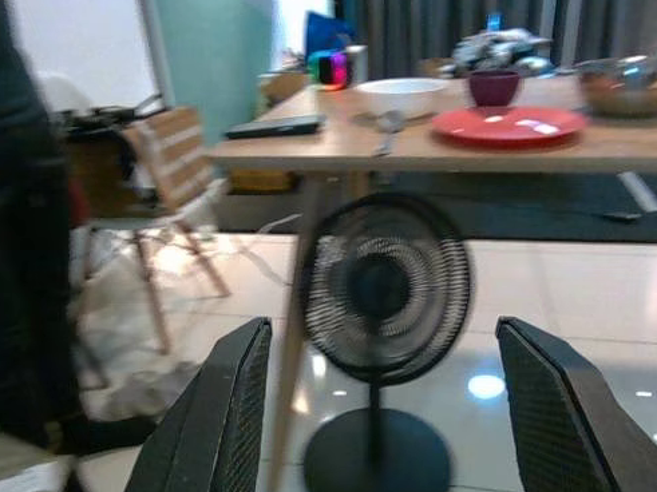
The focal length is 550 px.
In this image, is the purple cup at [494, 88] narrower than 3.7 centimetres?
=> nope
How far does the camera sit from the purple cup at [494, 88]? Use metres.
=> approximately 0.832 metres
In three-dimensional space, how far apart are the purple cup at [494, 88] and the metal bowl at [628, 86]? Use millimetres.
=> approximately 184 millimetres
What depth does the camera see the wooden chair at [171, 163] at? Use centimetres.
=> approximately 136.5 centimetres
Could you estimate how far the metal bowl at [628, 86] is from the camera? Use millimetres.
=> approximately 777 millimetres
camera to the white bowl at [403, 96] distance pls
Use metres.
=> approximately 0.834 metres
